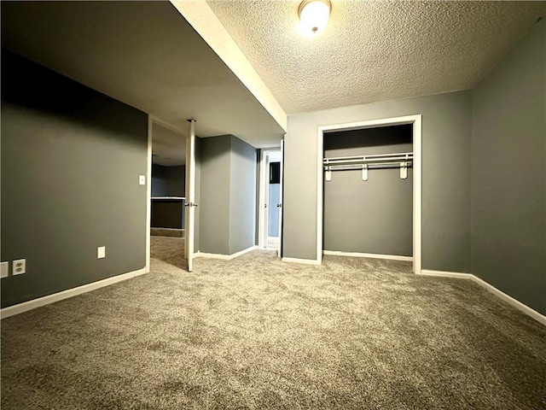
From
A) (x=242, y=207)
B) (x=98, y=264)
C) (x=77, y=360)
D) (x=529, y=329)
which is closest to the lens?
(x=77, y=360)

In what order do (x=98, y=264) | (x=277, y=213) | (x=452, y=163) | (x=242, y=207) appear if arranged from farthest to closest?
(x=277, y=213)
(x=242, y=207)
(x=452, y=163)
(x=98, y=264)

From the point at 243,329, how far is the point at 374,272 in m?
2.00

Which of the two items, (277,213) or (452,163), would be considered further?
(277,213)

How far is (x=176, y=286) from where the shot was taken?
2.11 m

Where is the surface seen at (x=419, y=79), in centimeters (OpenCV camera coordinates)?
(161, -138, 222)

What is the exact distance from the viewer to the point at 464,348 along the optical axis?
1.20 meters

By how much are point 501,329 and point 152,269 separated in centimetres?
343

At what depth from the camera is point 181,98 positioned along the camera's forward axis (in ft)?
7.11

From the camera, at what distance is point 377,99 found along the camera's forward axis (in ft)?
8.77

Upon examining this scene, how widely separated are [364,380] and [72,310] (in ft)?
7.01

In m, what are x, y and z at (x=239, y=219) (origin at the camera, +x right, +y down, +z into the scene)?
(-0.61, 0.26, 3.66)

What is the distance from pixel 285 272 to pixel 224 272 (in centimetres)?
78

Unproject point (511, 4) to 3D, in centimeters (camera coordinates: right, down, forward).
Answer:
(164, -138, 139)

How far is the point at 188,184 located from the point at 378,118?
9.03 feet

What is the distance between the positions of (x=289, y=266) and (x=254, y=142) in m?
2.33

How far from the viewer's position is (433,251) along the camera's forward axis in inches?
99.7

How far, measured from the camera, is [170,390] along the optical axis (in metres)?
0.91

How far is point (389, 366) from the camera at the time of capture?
107cm

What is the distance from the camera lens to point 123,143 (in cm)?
232

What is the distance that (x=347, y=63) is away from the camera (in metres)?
1.97

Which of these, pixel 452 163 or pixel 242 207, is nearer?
pixel 452 163

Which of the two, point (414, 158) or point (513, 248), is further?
point (414, 158)
